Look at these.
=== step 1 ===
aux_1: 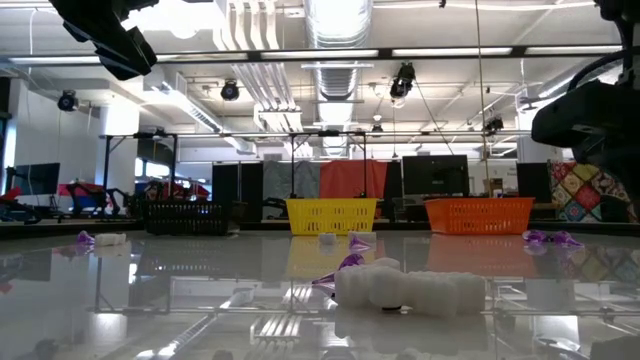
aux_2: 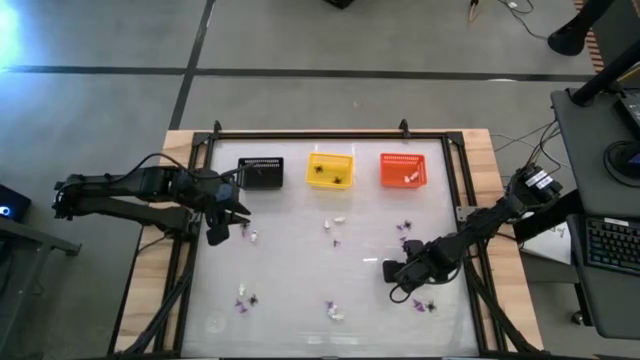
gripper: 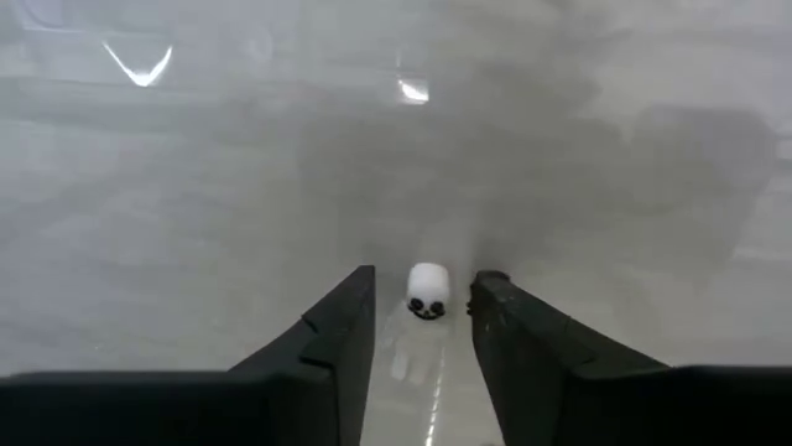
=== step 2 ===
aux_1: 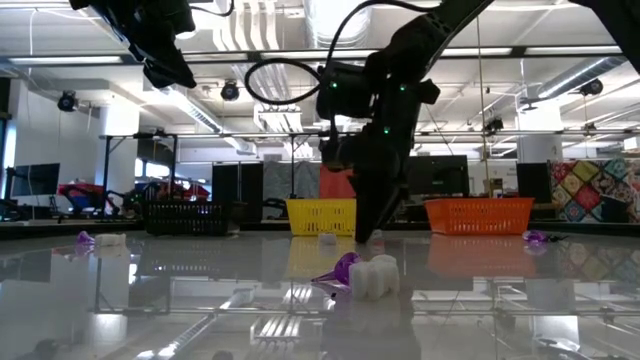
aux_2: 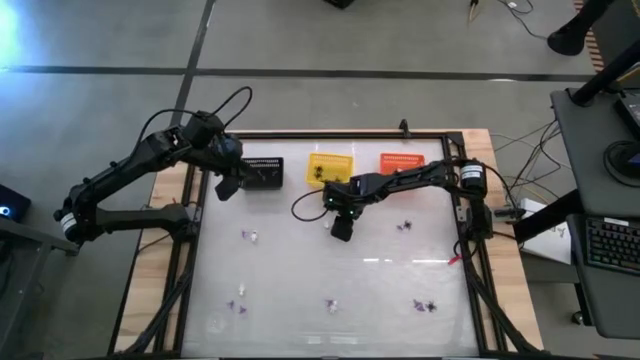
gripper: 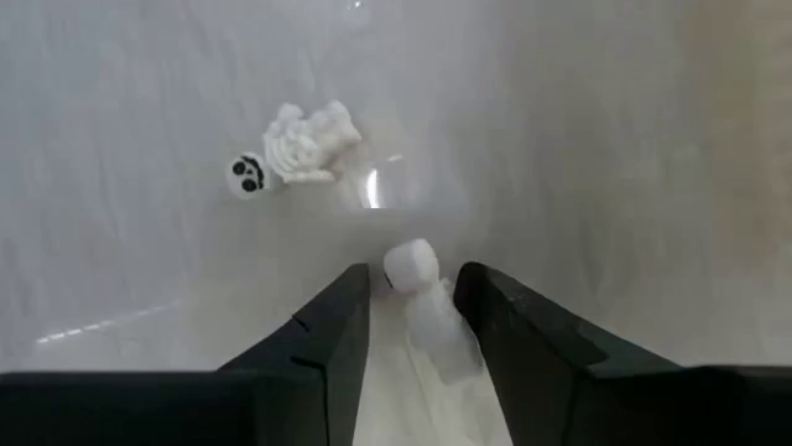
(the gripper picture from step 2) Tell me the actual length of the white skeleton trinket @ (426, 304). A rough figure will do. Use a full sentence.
Lengthwise, the white skeleton trinket @ (426, 304) comes in at around 4 centimetres.
